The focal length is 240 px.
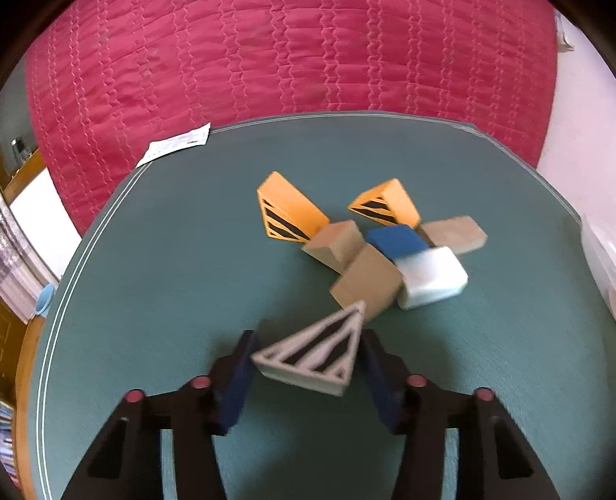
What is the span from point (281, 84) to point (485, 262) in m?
0.494

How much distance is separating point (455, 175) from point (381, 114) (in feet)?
0.868

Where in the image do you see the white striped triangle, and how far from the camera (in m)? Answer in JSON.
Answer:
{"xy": [317, 358], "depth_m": 0.092}

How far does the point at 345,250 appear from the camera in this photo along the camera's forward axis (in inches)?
5.98

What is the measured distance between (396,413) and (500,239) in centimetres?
20.2

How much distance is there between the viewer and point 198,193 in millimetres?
248

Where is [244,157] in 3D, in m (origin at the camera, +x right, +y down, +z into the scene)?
(-0.085, -0.127, 0.304)

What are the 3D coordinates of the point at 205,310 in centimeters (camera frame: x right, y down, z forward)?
(-6.7, 3.8, 14.3)

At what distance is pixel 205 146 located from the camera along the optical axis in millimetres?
360

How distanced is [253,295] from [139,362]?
0.303 feet

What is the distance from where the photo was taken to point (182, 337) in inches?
5.09

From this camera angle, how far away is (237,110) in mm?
446

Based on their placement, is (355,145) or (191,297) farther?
(355,145)

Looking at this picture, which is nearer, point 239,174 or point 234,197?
point 234,197

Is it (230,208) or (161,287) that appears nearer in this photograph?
(161,287)

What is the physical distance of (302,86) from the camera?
436mm

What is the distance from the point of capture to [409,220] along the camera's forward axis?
182 mm

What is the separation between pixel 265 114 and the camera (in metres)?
0.464
